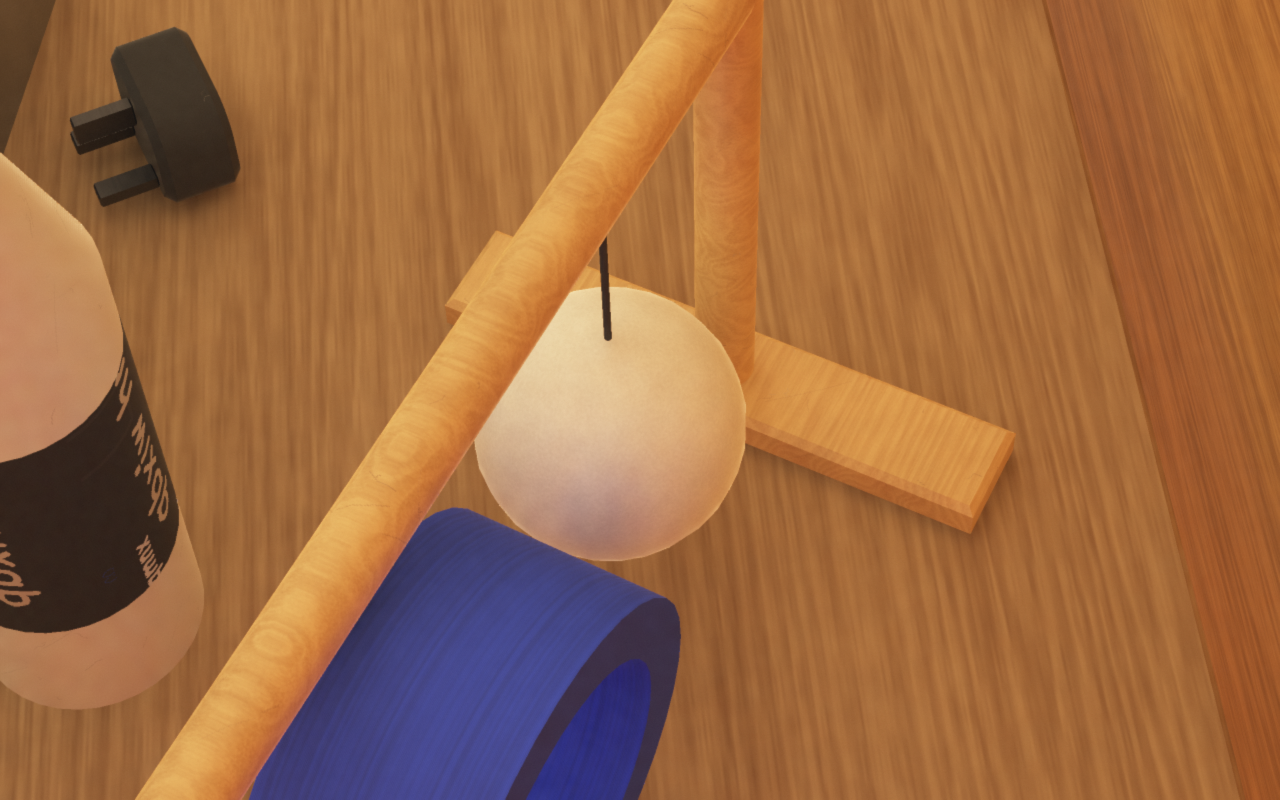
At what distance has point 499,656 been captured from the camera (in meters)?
0.500

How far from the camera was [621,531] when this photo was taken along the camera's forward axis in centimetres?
60.5

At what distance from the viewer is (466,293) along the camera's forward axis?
28.45 inches

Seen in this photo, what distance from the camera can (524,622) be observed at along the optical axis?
506 millimetres

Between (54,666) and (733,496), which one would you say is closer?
(54,666)

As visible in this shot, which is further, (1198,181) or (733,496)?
(1198,181)

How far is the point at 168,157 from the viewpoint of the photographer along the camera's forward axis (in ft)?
2.406

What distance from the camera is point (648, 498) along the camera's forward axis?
60.0cm

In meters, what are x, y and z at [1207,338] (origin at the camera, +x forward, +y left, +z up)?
(0.772, -0.170, 0.018)

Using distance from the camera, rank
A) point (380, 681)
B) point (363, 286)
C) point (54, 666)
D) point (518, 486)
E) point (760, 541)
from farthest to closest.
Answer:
point (363, 286), point (760, 541), point (54, 666), point (518, 486), point (380, 681)

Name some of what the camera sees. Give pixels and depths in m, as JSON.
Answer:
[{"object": "charger", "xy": [162, 121], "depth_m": 0.731}]

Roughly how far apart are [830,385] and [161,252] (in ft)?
0.658

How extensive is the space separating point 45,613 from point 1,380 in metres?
0.093

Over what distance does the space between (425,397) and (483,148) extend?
0.881ft

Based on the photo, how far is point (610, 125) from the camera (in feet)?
1.805

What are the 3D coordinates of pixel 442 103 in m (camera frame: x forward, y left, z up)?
(0.779, 0.060, 0.090)

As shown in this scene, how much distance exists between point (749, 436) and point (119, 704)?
0.182 m

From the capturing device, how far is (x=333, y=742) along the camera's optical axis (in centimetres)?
49.5
